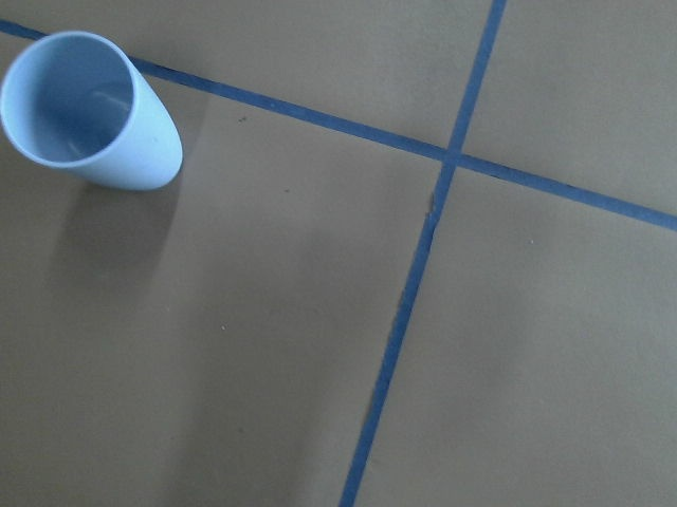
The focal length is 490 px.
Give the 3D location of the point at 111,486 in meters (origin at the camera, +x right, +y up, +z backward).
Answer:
(-0.166, -0.171, -0.354)

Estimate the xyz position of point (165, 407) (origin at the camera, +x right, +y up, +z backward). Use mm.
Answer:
(-127, -114, -358)

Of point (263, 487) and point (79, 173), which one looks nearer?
point (79, 173)

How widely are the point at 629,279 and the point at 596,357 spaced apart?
0.061 metres

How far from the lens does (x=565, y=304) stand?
350 mm

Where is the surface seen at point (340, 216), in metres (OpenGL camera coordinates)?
(0.000, 0.027, -0.364)

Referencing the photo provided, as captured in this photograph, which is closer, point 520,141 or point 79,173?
point 79,173

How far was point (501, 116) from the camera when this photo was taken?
0.365 metres

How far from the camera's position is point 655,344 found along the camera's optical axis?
1.132ft

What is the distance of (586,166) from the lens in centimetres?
35.8

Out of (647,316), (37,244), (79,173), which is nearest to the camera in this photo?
(79,173)

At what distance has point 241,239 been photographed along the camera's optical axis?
366 millimetres

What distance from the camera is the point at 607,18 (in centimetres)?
36.7

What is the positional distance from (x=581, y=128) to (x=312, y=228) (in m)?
0.212

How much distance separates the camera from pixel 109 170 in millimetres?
287

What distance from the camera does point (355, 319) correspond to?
14.04 inches

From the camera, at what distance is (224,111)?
1.231 feet

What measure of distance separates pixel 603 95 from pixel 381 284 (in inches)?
8.53

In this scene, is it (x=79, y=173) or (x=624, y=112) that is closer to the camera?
(x=79, y=173)

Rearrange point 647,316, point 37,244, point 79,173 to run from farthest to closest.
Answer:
point 37,244
point 647,316
point 79,173

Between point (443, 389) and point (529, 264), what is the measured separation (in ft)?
0.358

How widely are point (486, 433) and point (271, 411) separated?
0.154 meters
